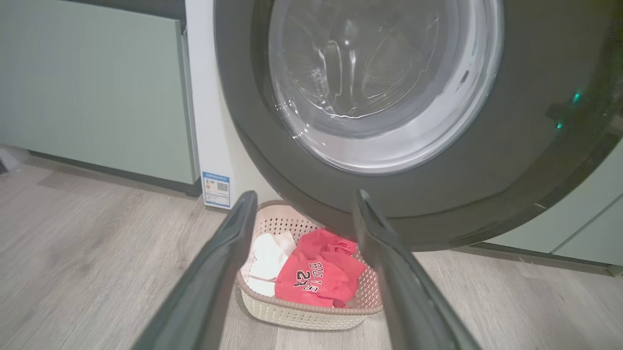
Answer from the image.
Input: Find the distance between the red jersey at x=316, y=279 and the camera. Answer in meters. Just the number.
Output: 0.438
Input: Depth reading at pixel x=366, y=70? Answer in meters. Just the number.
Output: 0.448
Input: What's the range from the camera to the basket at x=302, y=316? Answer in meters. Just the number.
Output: 0.427
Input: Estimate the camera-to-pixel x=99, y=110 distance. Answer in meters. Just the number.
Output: 0.523
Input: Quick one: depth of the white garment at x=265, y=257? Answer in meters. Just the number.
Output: 0.573
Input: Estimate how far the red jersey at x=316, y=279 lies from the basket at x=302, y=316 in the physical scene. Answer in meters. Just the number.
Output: 0.069
